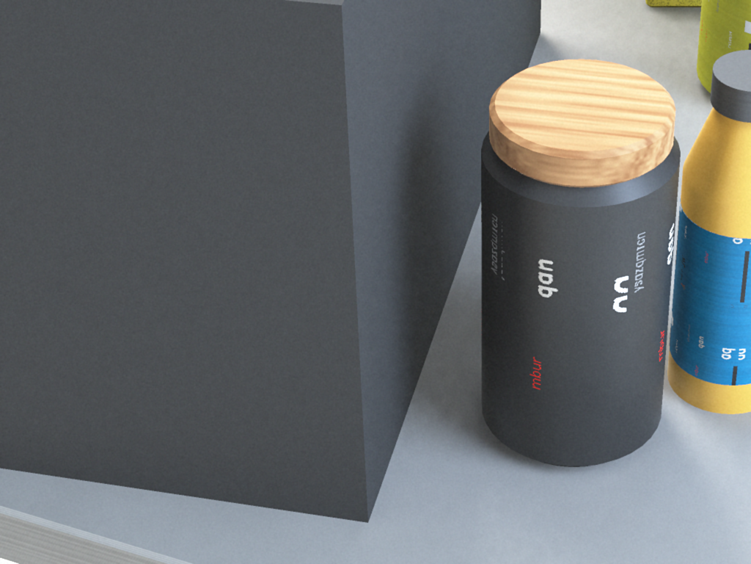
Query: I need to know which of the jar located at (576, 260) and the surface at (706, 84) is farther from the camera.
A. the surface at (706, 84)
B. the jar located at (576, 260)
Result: A
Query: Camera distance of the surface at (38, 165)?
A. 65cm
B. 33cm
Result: A
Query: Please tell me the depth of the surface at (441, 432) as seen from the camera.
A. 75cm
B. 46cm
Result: A
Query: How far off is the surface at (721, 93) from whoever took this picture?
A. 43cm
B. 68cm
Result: B
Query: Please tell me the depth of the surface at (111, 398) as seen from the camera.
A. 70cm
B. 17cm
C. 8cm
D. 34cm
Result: A
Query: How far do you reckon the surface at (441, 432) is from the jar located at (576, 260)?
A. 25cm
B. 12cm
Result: B
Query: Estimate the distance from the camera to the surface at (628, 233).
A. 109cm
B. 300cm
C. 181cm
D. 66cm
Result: D
